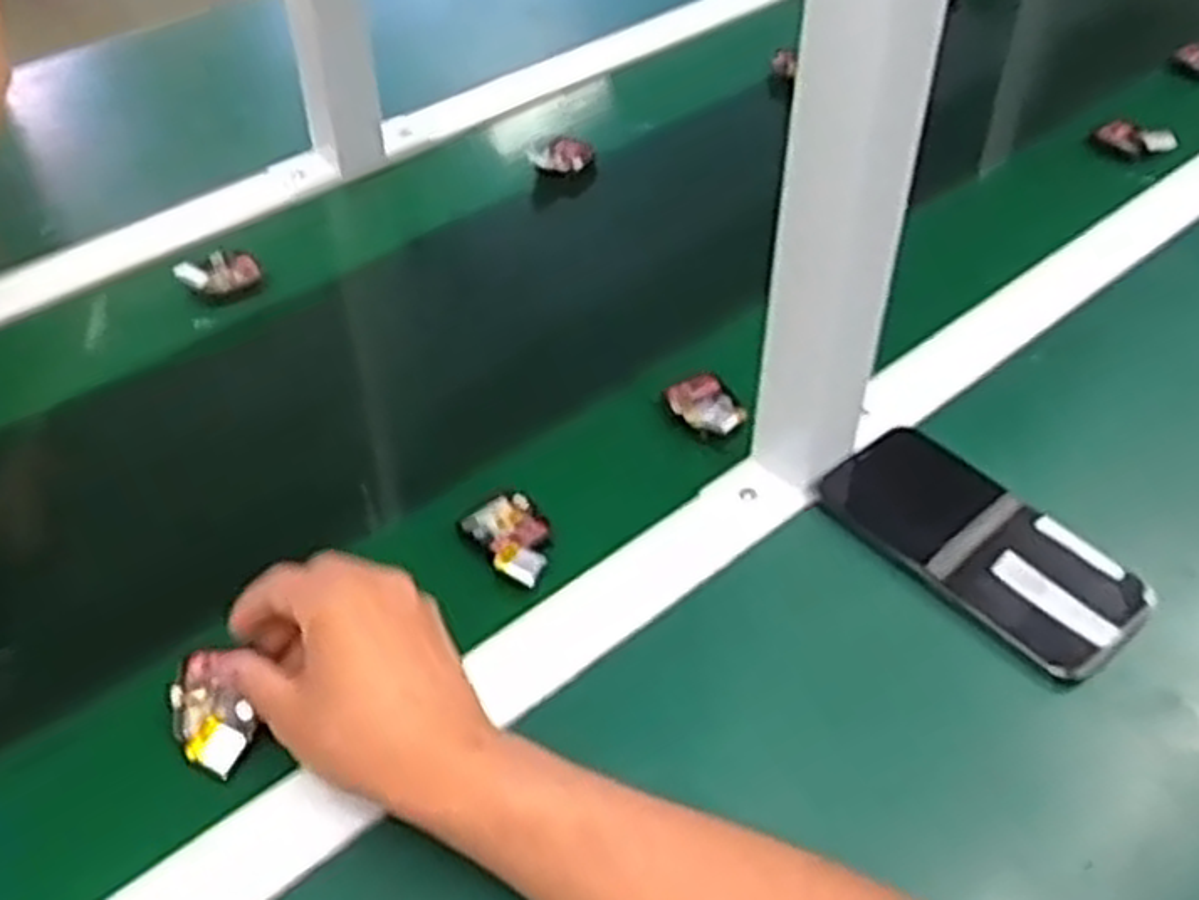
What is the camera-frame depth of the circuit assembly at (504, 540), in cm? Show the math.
Edge pixels: (468, 514), (535, 587)
Actual size across the line of sight ≈ 5.0 cm
Apparent size = √((535 - 468)² + (587 - 514)²) = 99 px
Focal length ≈ 1160 px
Depth = focal length · actual size / apparent size = 1160 · 5.0 / 99 = 58.6 cm
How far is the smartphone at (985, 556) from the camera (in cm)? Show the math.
Edge pixels: (853, 454), (1122, 645)
Actual size across the line of sight ≈ 16.7 cm
Apparent size = √((1122 - 853)² + (645 - 454)²) = 330 px
Depth = focal length · actual size / apparent size = 1160 · 16.7 / 330 = 58.7 cm
